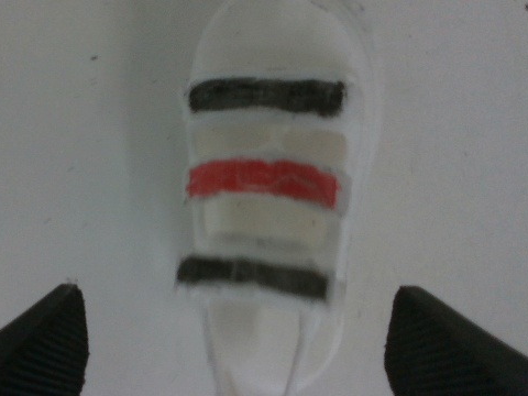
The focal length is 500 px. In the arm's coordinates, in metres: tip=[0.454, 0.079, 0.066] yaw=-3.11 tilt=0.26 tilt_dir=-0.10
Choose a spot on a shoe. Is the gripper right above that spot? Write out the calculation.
Shoe: pixel (264, 209)
Where the gripper would land: (240, 308)
Offset right in the picture ~ 0.005 m
Offset up in the picture ~ 0.027 m
Picture right, in the arm's axes = (cos(yaw), sin(yaw)) = (cos(-3.11), sin(-3.11)) = (-1.000, -0.032)
Picture up, in the arm's axes = (-sin(yaw), cos(yaw)) = (0.032, -1.000)
Move = offset right * picture right + offset up * picture up = 0.005 * (-1.000, -0.032) + 0.027 * (0.032, -1.000) = (-0.004, -0.027) m
Goal = tip + move = (0.454, 0.079) + (-0.004, -0.027) = (0.450, 0.052) m
Length of the move = sqrt((-0.004)**2 + (-0.027)**2) = 0.027 m
Lined up (within 0.02 m)? 0.027 >= 0.02, so no
